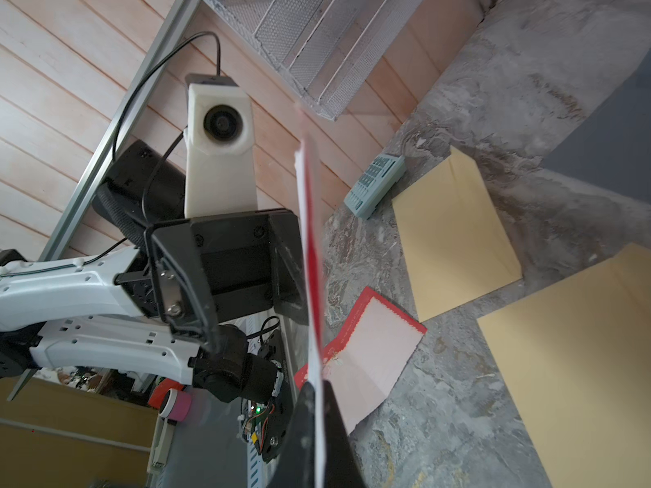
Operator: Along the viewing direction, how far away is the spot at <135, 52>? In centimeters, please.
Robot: Maybe 47.4 cm.
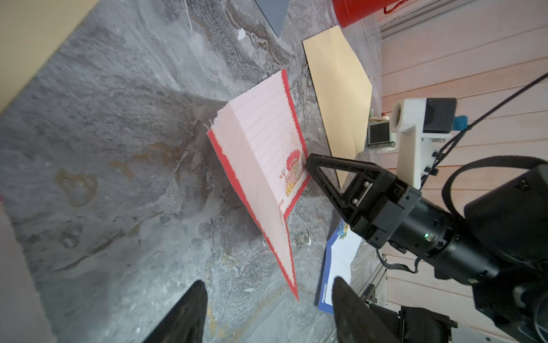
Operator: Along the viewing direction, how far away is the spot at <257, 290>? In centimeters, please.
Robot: Maybe 17.2 cm.
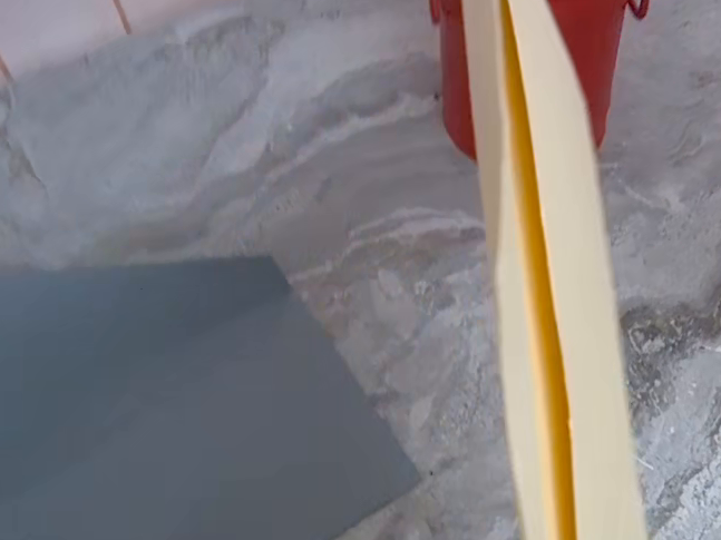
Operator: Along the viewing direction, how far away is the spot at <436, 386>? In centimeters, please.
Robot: Maybe 32.4 cm.
